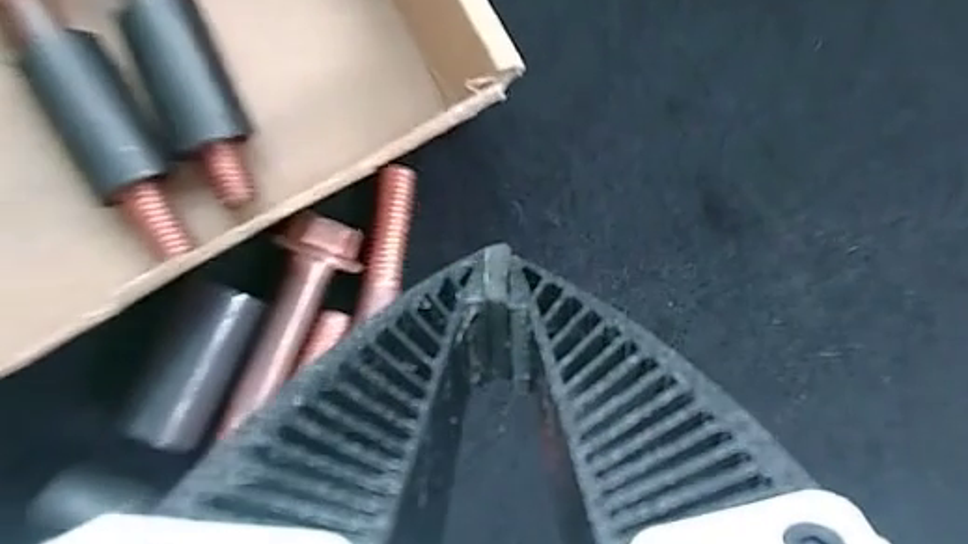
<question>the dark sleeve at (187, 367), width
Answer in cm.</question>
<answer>Maybe 1.5 centimetres.</answer>
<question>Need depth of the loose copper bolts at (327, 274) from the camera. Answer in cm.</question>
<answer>Maybe 17.0 centimetres.</answer>
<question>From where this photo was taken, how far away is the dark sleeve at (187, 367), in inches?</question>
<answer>It's roughly 6.2 inches from the lens.</answer>
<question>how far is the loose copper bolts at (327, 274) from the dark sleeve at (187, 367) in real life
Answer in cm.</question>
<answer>Somewhere around 3.0 centimetres.</answer>
